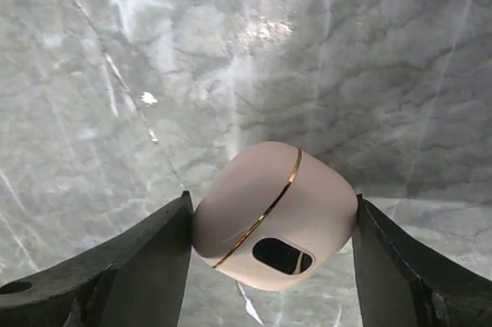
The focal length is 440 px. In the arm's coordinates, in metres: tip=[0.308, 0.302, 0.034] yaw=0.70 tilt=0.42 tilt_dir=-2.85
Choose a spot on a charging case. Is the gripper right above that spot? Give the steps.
Charging case: at (275, 215)
Spot straight below the gripper: (271, 206)
Gap right in the image: about 0.008 m
Gap up in the image: about 0.014 m, after correcting for the viewing angle (in raw pixels, the point is below the landing spot)
Image right, in the arm's axes = (cos(yaw), sin(yaw)) = (cos(0.70), sin(0.70)) = (0.765, 0.644)
Image up, in the arm's axes = (-sin(yaw), cos(yaw)) = (-0.644, 0.765)
Move = gap right * image right + gap up * image up = 0.008 * (0.765, 0.644) + 0.014 * (-0.644, 0.765) = (-0.003, 0.016) m
Target = tip + move = (0.308, 0.302) + (-0.003, 0.016) = (0.305, 0.318) m
Length of the move = sqrt((-0.003)^2 + 0.016^2) = 0.016 m
Lined up (within 0.02 m)? 0.016 < 0.02, so yes
